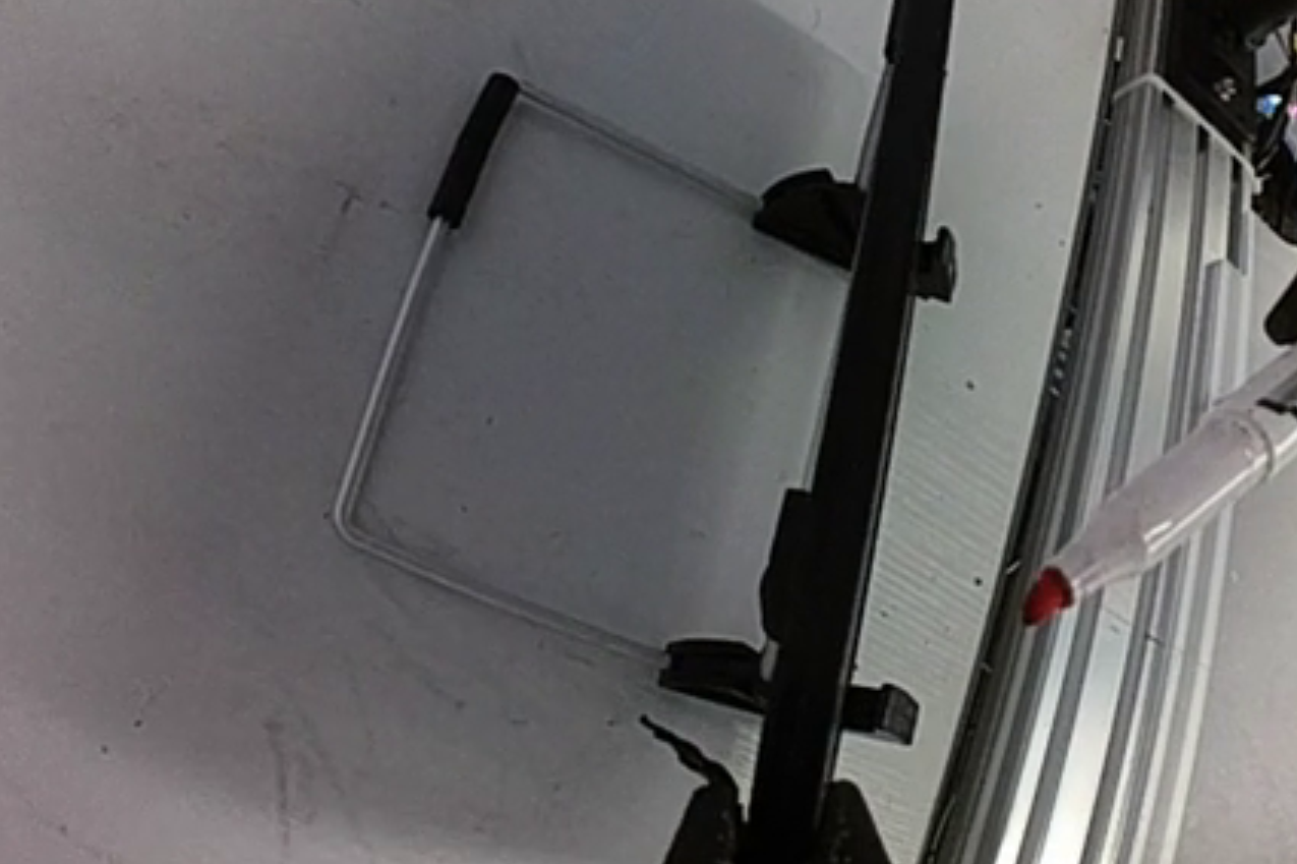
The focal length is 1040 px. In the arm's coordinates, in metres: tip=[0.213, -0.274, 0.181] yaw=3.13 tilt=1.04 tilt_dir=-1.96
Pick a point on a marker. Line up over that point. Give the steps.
Marker: at (1255, 432)
Going straight down, the gripper lands at: (414, 783)
Gap right in the image ≈ 0.036 m
Gap up in the image ≈ 0.035 m
Image right, in the arm's axes = (cos(yaw), sin(yaw)) = (cos(3.13), sin(3.13)) = (-1.000, 0.012)
Image up, in the arm's axes = (-sin(yaw), cos(yaw)) = (-0.012, -1.000)
Move = gap right × image right + gap up × image up = 0.036 × (-1.000, 0.012) + 0.035 × (-0.012, -1.000) = (-0.036, -0.035) m
Goal = tip + move = (0.213, -0.274) + (-0.036, -0.035) = (0.177, -0.309) m
Distance to move = √((-0.036)² + (-0.035)²) = 0.050 m
Already lined up (within 0.02 m)? 0.050 ≥ 0.02, so no
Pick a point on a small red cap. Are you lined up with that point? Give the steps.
Small red cap: at (1051, 596)
Going straight down, the gripper lands at: (414, 783)
Gap right in the image ≈ 0.014 m
Gap up in the image ≈ 0.019 m
Image right, in the arm's axes = (cos(yaw), sin(yaw)) = (cos(3.13), sin(3.13)) = (-1.000, 0.012)
Image up, in the arm's axes = (-sin(yaw), cos(yaw)) = (-0.012, -1.000)
Move = gap right × image right + gap up × image up = 0.014 × (-1.000, 0.012) + 0.019 × (-0.012, -1.000) = (-0.014, -0.019) m
Goal = tip + move = (0.213, -0.274) + (-0.014, -0.019) = (0.199, -0.293) m
Distance to move = √((-0.014)² + (-0.019)²) = 0.024 m
Lined up (within 0.02 m)? 0.024 ≥ 0.02, so no
